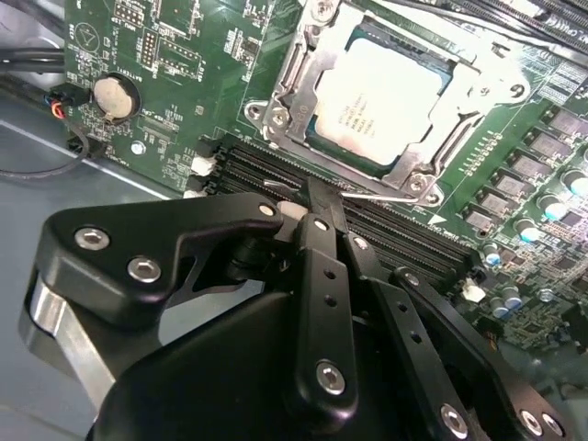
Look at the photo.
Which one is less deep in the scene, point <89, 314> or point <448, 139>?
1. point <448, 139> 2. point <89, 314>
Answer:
2
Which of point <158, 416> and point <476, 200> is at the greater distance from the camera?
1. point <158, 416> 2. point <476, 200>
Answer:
2
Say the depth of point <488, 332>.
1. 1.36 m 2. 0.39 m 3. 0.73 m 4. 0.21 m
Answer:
4
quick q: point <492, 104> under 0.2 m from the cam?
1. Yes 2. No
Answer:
1
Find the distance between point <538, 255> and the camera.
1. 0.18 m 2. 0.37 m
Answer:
1
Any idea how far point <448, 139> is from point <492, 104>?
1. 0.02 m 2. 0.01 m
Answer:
1
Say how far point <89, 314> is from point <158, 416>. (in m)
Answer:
0.03 m
